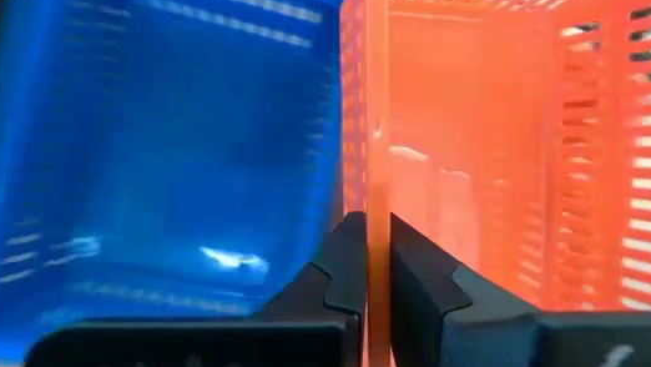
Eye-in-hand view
Range to the spot at [433, 65]? Use a full sentence.
From the lens, the spot at [433, 65] is about 190 millimeters away.

How far does the spot at [627, 202] lie from the point of view of this shot? Use a full sentence.
The camera depth at the spot at [627, 202] is 179 millimeters.

What's the depth to the spot at [478, 300]? Use a full sentence.
The camera sees the spot at [478, 300] at a depth of 63 millimeters.

